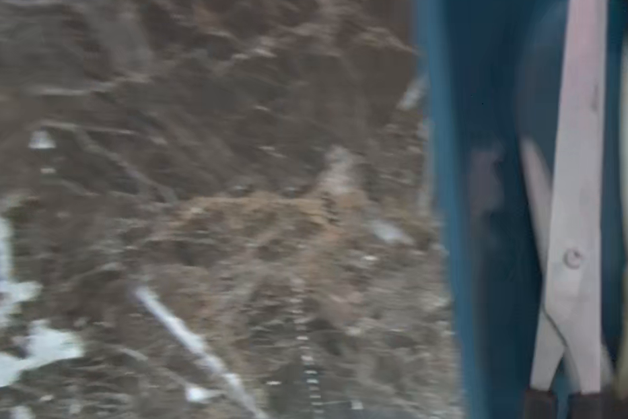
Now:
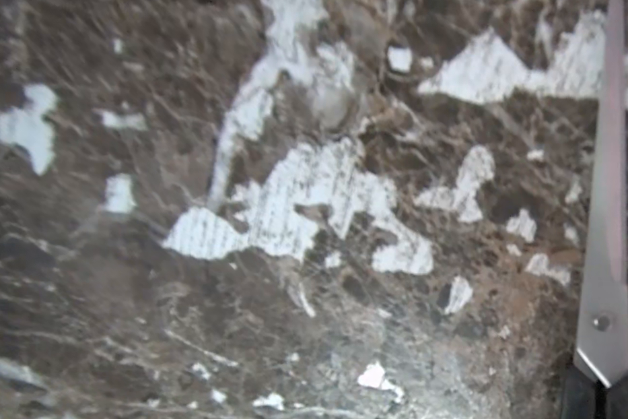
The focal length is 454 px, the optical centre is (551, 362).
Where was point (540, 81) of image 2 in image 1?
[28, 363]
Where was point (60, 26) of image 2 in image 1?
out of view
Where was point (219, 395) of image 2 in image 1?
out of view
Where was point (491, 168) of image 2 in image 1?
[28, 414]
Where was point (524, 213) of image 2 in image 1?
out of view
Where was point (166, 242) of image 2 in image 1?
out of view
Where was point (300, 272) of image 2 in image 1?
out of view
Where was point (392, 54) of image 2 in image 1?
out of view
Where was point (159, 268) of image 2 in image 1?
out of view
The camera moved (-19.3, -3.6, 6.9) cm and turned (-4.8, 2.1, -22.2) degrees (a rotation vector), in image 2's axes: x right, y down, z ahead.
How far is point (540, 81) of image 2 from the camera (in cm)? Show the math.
In image 1: (28, 363)
Lens distortion: small, but non-square pixels can throw off triangulation
Depth by eye ≈ 9.9 cm
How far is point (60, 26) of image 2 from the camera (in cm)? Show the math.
In image 1: out of view, so can't triangulate
Depth by eye ≈ 10.3 cm
